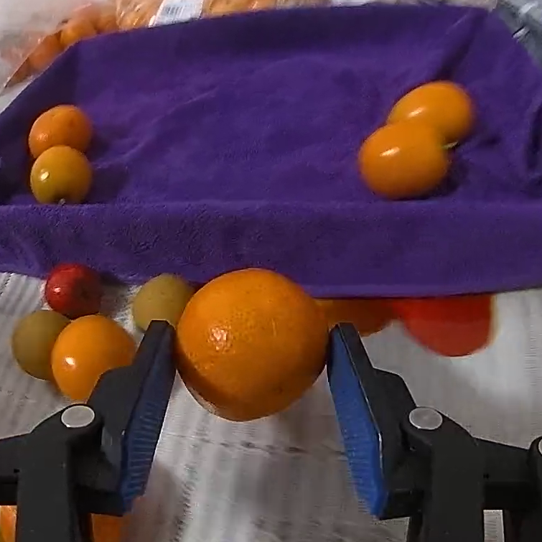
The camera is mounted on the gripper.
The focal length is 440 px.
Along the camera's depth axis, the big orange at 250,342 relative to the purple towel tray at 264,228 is closer.
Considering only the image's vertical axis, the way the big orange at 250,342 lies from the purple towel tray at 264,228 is down.
